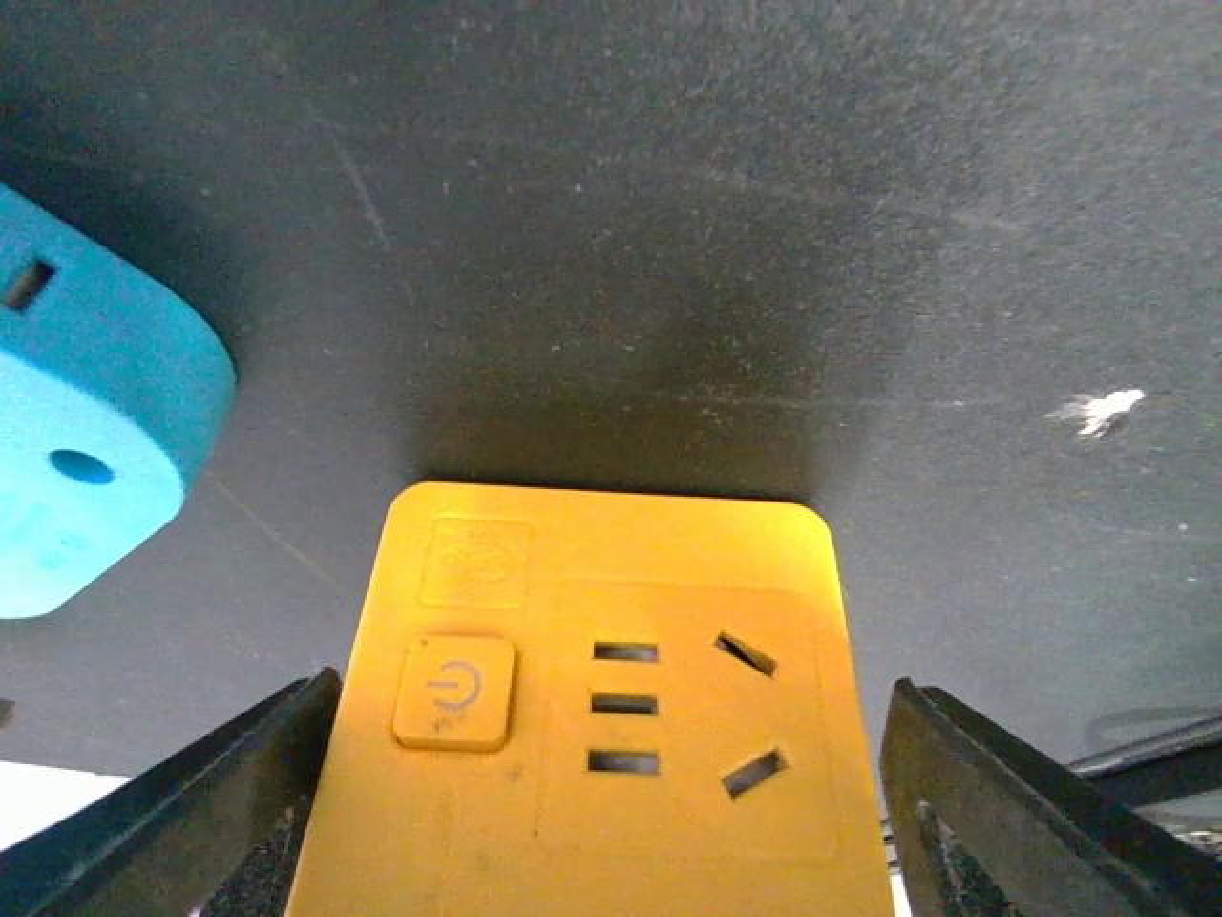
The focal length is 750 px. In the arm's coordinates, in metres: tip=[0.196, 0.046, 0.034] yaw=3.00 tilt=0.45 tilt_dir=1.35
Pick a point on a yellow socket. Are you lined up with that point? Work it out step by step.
Yellow socket: at (611, 709)
Going straight down, the gripper lands at: (625, 536)
Offset right in the picture: about -0.001 m
Offset up in the picture: about 0.014 m (measured parallel to the ground, though from here the point appears below the landing spot)
Picture right, in the arm's axes = (cos(yaw), sin(yaw)) = (cos(3.00), sin(3.00)) = (-0.990, 0.141)
Picture up, in the arm's axes = (-sin(yaw), cos(yaw)) = (-0.141, -0.990)
Move = offset right * picture right + offset up * picture up = -0.001 * (-0.990, 0.141) + 0.014 * (-0.141, -0.990) = (-0.001, -0.014) m
New position = tip + move = (0.196, 0.046) + (-0.001, -0.014) = (0.195, 0.032) m
Length of the move = sqrt((-0.001)^2 + (-0.014)^2) = 0.014 m
Lined up (within 0.02 m)? 0.014 < 0.02, so yes
